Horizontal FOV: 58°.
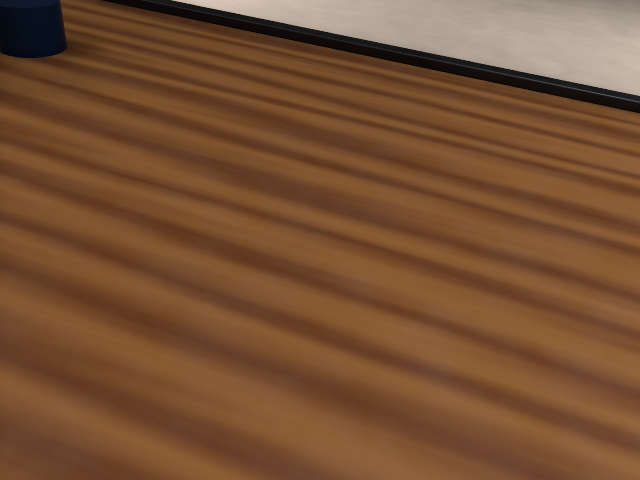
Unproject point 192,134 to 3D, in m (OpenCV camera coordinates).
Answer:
(-0.121, -0.100, 0.554)

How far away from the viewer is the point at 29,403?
0.30m

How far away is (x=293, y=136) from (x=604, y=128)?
1.209 ft

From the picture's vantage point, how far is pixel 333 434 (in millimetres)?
302

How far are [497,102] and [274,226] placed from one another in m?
0.39

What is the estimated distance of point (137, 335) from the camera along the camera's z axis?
0.34 metres

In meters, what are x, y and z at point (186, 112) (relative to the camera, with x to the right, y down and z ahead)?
(-0.136, -0.129, 0.591)

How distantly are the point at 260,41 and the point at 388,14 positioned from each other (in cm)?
369.3

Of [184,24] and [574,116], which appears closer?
[574,116]

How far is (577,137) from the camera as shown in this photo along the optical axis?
0.64m

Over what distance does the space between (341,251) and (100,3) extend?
2.137ft

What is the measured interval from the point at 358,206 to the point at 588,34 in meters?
4.55

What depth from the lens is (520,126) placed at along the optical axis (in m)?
0.65

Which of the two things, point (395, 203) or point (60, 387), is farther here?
point (395, 203)

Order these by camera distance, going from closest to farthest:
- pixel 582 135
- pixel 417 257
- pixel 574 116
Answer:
pixel 417 257
pixel 582 135
pixel 574 116

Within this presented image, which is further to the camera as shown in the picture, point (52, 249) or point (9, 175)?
point (9, 175)

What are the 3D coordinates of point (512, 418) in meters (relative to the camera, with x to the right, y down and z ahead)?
(0.106, 0.099, 0.322)

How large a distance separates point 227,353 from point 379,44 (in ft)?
1.88

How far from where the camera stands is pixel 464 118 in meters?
0.65

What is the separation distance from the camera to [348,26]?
3839 millimetres

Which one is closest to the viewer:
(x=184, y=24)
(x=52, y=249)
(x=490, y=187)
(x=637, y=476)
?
(x=637, y=476)

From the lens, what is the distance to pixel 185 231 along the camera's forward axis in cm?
42.9

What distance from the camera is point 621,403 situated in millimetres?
339
